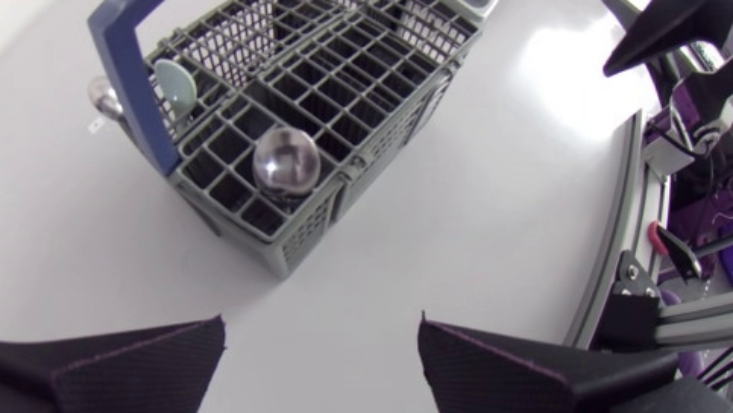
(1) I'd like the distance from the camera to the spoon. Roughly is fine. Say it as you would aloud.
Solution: Fourteen centimetres
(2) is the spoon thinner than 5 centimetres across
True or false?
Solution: True
